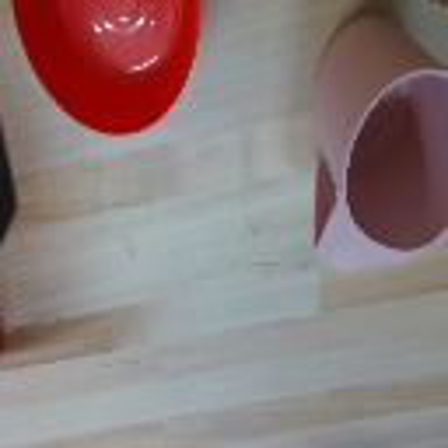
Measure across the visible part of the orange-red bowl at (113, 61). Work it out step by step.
True span: about 10.1 cm
Edges: (33, 66), (190, 66)
Span in pixels = 190 - 33 = 157 px
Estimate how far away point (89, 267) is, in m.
0.369
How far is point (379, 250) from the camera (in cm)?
27.5
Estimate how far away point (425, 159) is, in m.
0.299
